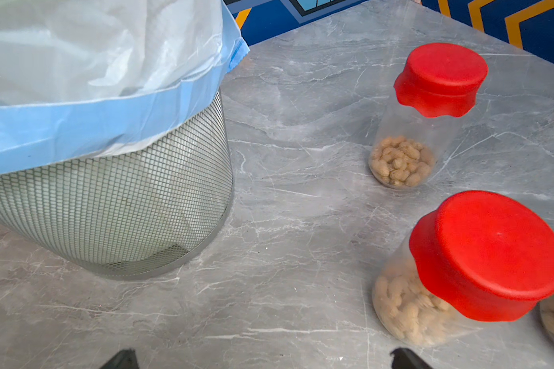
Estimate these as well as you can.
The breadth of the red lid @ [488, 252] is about 7cm.
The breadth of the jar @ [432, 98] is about 7cm.
